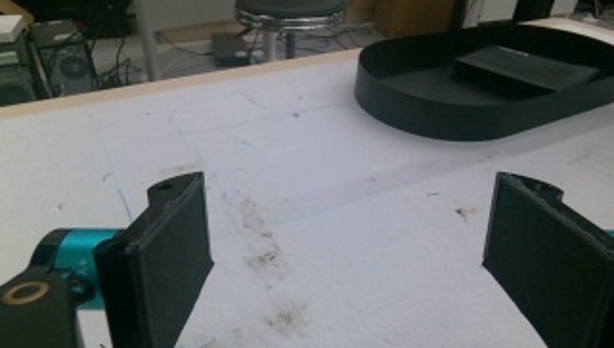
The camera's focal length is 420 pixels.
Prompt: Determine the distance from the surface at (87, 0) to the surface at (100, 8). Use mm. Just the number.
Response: 73

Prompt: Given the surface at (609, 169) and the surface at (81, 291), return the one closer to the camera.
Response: surface at (81, 291)

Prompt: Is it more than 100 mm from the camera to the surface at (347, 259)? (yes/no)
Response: Yes.

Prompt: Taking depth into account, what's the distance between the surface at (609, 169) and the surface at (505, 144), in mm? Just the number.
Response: 74

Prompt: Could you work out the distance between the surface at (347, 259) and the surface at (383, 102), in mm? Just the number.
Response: 166

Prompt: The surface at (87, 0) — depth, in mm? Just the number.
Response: 2384

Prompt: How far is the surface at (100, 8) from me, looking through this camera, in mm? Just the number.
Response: 2415

